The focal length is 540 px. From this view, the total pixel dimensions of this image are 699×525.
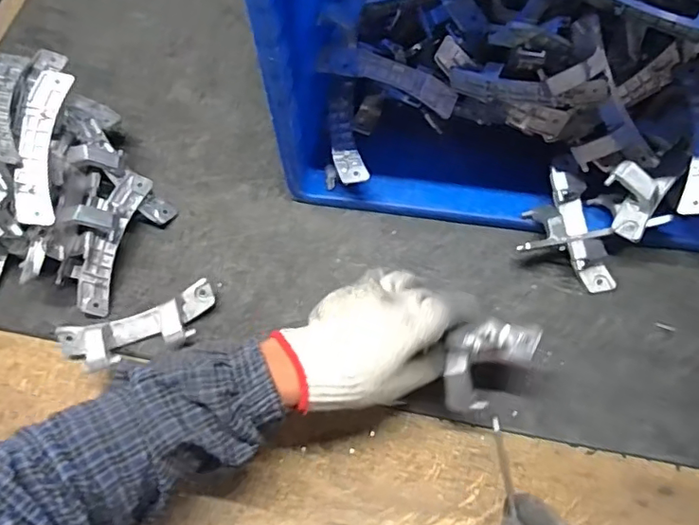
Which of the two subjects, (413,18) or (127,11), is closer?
(413,18)

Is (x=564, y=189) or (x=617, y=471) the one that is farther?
(x=564, y=189)

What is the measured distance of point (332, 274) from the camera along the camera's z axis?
591 mm

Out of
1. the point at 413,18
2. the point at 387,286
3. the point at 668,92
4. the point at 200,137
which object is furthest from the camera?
the point at 200,137

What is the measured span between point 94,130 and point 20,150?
96 mm

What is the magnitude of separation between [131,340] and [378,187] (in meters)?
0.31

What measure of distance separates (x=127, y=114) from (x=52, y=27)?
0.698ft

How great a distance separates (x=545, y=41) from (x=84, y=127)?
1.558 feet

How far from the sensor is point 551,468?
0.49 metres

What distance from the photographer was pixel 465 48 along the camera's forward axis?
57.8 centimetres

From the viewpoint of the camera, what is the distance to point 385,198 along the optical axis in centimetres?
61.1

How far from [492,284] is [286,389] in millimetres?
272

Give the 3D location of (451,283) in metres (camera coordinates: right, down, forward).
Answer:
(0.108, 0.023, 0.576)

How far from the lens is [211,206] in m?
0.63

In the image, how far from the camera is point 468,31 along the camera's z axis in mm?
557

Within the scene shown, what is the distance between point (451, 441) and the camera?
50.4cm

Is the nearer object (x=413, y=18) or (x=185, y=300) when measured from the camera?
(x=185, y=300)

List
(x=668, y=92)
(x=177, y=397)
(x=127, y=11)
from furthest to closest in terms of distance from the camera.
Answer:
(x=127, y=11)
(x=668, y=92)
(x=177, y=397)

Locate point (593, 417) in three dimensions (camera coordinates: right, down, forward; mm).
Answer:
(225, 143, 500)

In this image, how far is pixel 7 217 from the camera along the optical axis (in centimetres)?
51.5

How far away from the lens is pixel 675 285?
0.57 meters

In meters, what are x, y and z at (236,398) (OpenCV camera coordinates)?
(-0.079, 0.095, 0.378)

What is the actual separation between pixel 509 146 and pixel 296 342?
409mm
